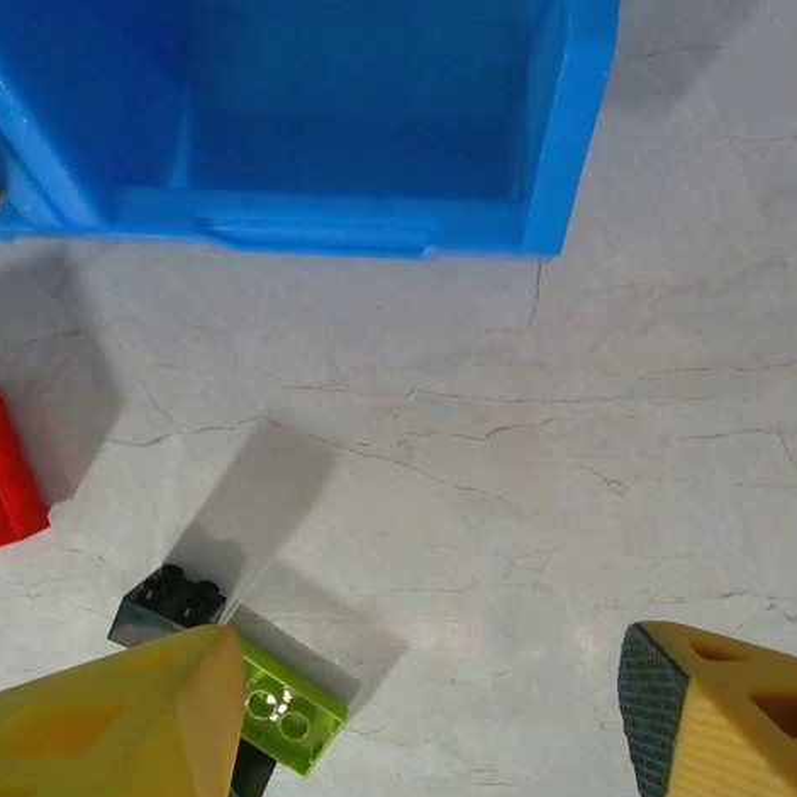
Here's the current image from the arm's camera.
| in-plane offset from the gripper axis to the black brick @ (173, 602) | Left by 10cm, down by 11cm. |
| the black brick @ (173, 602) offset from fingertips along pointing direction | 13cm. |
